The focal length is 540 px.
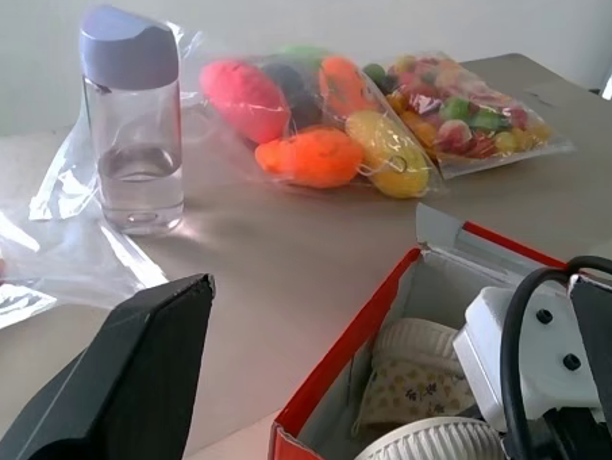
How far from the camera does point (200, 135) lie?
0.418 meters

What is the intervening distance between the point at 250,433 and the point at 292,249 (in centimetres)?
14.2

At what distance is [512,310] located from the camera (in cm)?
16.4

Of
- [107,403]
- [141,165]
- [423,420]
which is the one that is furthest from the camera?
[141,165]

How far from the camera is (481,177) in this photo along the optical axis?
1.579 feet

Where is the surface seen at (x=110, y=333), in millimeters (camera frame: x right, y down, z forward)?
(-27, 14, 73)

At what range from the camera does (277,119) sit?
42.5cm

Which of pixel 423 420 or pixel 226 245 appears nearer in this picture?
pixel 423 420

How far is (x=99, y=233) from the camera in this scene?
0.353 meters

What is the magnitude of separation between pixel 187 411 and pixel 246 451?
0.195m

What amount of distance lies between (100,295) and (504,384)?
0.233 m

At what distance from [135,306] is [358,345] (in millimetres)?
182

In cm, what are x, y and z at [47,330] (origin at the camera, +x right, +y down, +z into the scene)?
(-14.5, 5.7, 30.6)

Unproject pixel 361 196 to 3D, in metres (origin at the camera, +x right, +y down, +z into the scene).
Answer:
(0.046, -0.027, 0.432)

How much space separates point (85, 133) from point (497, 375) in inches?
13.25

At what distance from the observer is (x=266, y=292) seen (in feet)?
1.124

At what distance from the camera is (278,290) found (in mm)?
344

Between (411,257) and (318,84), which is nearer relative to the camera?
(411,257)

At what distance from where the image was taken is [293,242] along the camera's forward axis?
1.253ft

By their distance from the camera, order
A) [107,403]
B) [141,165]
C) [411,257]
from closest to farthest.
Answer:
[107,403], [411,257], [141,165]

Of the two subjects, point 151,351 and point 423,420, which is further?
point 423,420

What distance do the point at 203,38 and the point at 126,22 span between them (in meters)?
0.118

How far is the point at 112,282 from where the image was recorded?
0.322 metres
